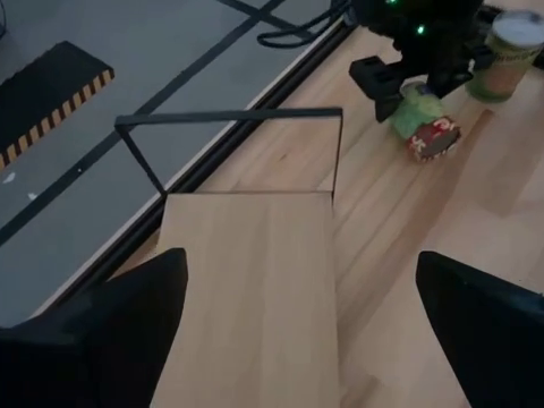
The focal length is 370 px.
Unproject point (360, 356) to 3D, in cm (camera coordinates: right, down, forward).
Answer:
(9.3, 15.9, 37.9)

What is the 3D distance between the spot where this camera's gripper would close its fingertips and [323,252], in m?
0.288

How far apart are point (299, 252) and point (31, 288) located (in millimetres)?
1400

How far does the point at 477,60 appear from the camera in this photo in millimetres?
423

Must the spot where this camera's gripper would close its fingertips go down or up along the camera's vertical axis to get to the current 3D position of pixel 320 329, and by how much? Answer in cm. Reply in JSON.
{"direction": "down", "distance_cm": 10.1}

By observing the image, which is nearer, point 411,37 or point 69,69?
point 411,37

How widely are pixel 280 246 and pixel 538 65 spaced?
496 millimetres

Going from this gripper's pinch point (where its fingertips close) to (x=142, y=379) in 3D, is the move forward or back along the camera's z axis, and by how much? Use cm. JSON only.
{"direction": "back", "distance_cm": 3.1}

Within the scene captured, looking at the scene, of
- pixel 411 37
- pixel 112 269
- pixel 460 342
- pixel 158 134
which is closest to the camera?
pixel 460 342

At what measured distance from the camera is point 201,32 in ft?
6.640

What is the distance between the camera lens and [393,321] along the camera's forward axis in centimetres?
39.3

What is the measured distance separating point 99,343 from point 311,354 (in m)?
0.313

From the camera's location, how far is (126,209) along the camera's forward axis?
1513mm

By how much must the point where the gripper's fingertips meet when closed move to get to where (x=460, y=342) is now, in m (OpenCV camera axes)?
(0.034, 0.013, -0.023)

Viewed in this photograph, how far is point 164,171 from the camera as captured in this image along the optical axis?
1.576 m

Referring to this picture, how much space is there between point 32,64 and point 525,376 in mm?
2513

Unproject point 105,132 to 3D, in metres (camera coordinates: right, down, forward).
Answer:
(-0.777, -0.337, 1.724)

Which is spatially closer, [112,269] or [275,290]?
[275,290]

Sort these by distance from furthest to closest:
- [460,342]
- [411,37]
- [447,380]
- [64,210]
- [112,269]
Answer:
[64,210], [112,269], [411,37], [447,380], [460,342]

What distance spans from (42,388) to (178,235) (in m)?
0.378

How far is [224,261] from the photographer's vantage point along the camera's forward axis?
1.306 feet

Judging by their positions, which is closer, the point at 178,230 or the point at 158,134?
the point at 178,230

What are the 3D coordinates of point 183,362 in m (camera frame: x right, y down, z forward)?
(-0.086, 0.153, 0.352)

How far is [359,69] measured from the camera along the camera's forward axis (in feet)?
1.363

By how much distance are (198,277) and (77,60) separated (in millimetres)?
2057

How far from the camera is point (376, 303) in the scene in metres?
0.404

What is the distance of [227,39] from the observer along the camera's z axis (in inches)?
77.91
